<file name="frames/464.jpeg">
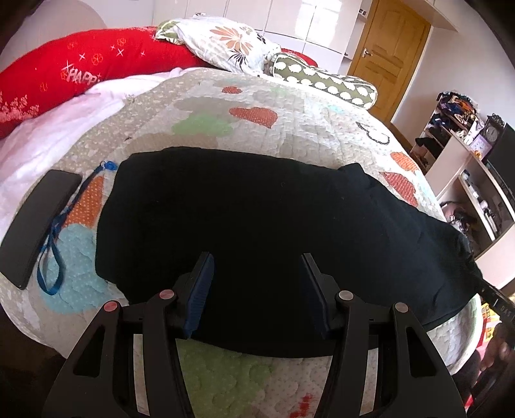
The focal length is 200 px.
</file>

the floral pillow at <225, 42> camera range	47.2 cm
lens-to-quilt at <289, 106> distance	39.9 cm
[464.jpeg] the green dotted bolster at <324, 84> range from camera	55.6 cm
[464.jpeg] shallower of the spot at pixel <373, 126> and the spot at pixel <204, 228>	the spot at pixel <204, 228>
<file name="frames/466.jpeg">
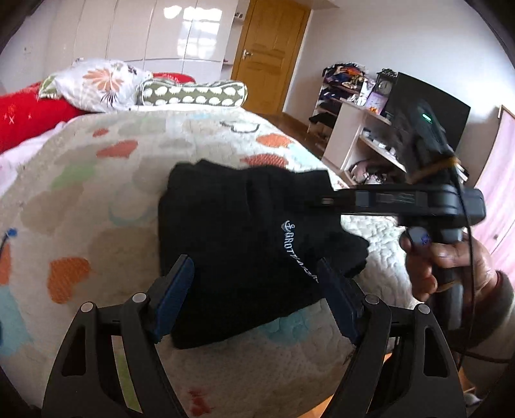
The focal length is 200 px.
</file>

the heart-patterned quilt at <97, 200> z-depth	20.2 cm
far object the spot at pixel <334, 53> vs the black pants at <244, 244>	the spot at pixel <334, 53>
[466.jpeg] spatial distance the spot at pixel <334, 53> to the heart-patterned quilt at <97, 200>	285.4 cm
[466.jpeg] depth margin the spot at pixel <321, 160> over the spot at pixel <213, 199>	161.3 cm
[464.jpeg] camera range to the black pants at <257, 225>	15.6 cm
